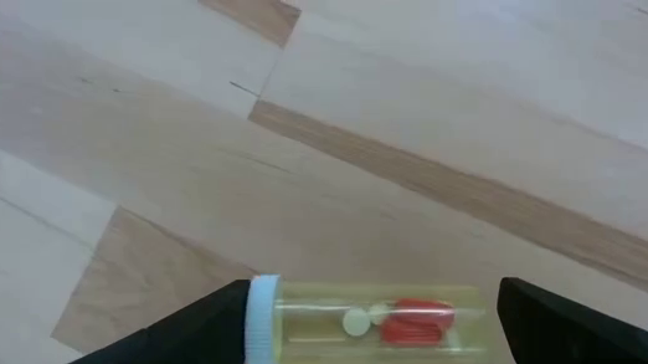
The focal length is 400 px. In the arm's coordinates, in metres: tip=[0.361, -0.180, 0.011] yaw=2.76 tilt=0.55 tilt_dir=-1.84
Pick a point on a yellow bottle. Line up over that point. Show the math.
Yellow bottle: pixel (365, 328)
Spot straight below the gripper: (380, 298)
Error right in the picture: about -0.005 m
Error up in the picture: about -0.009 m
Picture right, in the arm's axes = (cos(yaw), sin(yaw)) = (cos(2.76), sin(2.76)) = (-0.928, 0.372)
Picture up, in the arm's axes = (-sin(yaw), cos(yaw)) = (-0.372, -0.928)
Move = error right * picture right + error up * picture up = -0.005 * (-0.928, 0.372) + (-0.009) * (-0.372, -0.928) = (0.008, 0.006) m
Target = tip + move = (0.361, -0.180) + (0.008, 0.006) = (0.369, -0.174) m
Distance to move = sqrt(0.008^2 + 0.006^2) = 0.010 m
Lined up before moving (within 0.02 m)? 0.010 < 0.02, so yes
